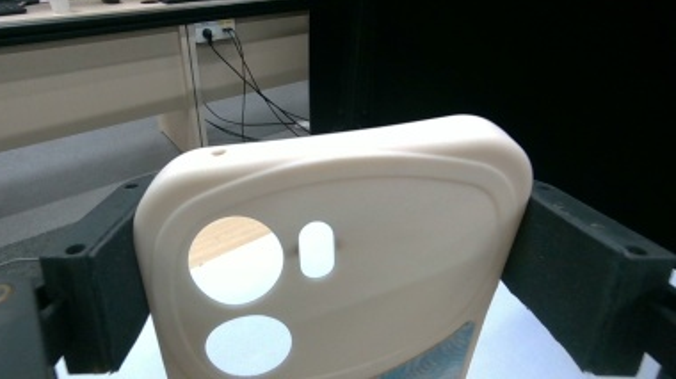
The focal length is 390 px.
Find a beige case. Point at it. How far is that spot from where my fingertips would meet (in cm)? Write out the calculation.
Where the fingertips would meet: at (330, 191), depth ≈ 11.4 cm
Beige case: at (408, 193), depth ≈ 7.6 cm
Forward = object depth − fingertip depth = 7.6 − 11.4 = -3.8 cm
Right of the fingertips ≈ 1.2 cm
Down from the fingertips ≈ -0.2 cm
Total distance = √(forward² + right² + down²) = √((-3.8)² + 1.2² + (-0.2)²) = 4.0 cm
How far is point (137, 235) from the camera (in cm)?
7.4
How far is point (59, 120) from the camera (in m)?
1.41
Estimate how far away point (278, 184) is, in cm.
7.2
